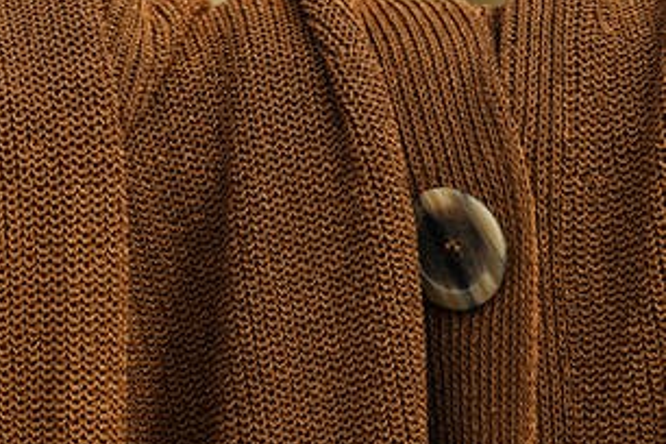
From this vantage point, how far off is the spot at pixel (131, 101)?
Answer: Estimated at 0.508 m.
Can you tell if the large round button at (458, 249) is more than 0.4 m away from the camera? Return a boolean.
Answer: true
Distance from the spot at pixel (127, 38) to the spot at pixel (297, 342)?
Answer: ~0.070 m
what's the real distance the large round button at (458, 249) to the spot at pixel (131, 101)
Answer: ~0.071 m
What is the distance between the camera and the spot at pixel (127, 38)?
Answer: 0.513 m, roughly.
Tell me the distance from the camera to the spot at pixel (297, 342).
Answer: It's about 0.491 m away.
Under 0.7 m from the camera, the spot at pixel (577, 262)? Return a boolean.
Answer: true
